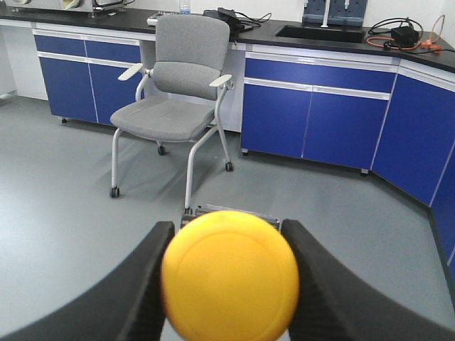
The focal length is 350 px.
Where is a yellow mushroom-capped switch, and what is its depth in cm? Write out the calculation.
Location: (229, 271)
Endpoints: (161, 275), (298, 275)
Span in the image = 298 - 161 = 137 px
Actual span ≈ 3.7 cm
Distance = focal length × actual span / span in the image = 350 × 3.7 / 137 = 9.5 cm
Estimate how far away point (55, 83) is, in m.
2.517
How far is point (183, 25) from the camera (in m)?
1.870
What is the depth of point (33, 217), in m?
1.698
